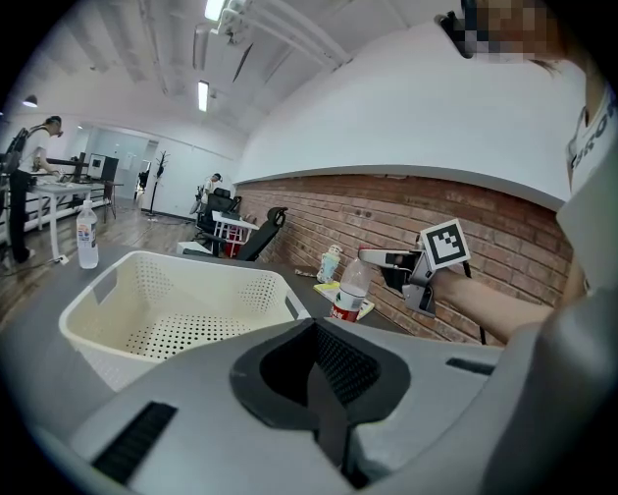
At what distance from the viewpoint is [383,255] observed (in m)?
0.253

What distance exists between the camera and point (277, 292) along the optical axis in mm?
375

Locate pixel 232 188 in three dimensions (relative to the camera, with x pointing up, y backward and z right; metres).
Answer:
(1.832, -4.120, -2.354)

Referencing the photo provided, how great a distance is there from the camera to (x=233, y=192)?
13.685 feet

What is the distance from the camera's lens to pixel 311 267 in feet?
3.339

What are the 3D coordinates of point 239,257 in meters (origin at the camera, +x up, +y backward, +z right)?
(-0.090, -1.218, -0.599)

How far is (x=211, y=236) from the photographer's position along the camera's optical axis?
1318 millimetres

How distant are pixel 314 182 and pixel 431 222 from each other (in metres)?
0.941

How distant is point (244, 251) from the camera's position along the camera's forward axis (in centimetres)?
121.8

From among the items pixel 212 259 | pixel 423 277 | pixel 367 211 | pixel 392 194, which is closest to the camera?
pixel 423 277

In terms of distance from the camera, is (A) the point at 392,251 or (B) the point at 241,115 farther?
(B) the point at 241,115

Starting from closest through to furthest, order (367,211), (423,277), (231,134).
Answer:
(423,277), (367,211), (231,134)

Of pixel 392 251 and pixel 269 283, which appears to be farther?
pixel 269 283

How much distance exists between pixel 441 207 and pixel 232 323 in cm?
87.7

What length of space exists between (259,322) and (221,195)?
3177 mm

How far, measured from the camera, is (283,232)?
1457mm

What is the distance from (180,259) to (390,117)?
3.482 feet

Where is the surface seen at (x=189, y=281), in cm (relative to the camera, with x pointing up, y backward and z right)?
(-8.0, -29.1, -28.0)

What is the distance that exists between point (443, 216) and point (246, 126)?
16.390ft

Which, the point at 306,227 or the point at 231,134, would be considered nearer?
the point at 306,227

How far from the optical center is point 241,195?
3250 mm

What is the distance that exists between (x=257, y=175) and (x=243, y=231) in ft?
2.992

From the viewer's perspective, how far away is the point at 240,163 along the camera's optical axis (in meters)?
3.678
